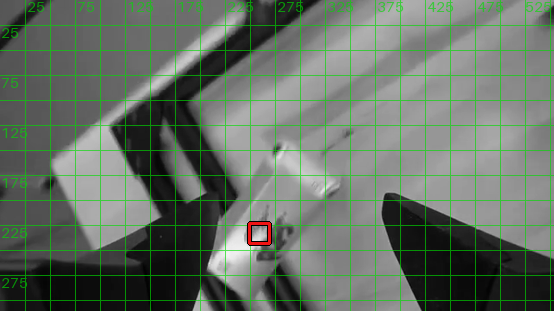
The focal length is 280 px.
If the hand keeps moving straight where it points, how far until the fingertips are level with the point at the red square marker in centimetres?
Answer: 1.7 cm
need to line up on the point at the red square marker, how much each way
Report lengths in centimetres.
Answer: 2.0 cm left and 2.4 cm down
